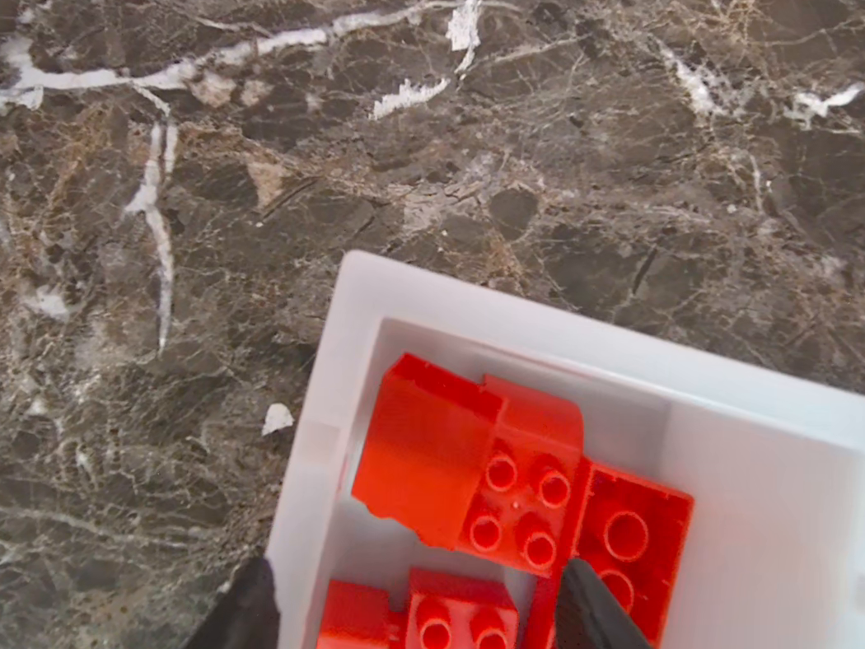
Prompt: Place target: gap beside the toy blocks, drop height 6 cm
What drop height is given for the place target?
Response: The drop height given is 6 cm.

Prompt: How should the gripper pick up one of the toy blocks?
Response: Grip it gently by opposite sides

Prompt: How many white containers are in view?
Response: Just one

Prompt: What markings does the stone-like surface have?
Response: It has pale, branching veins running across a mottled brown and grey background.

Prompt: For alignment with the spot @ (x=320, y=433), how should the TCP move across and up or down in its own frame? Answer in a sentence.
Response: Relative to where the gripper currently aims, the spot @ (x=320, y=433) lies 1.7 cm left and 1.4 cm up.

